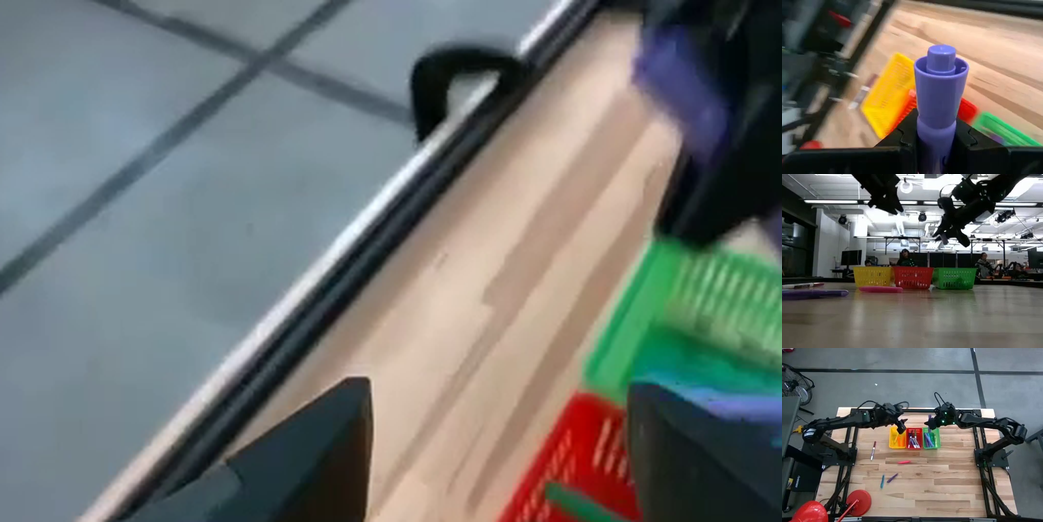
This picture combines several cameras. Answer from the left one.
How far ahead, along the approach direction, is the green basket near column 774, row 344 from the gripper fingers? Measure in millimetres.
241
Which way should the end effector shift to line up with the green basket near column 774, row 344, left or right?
right
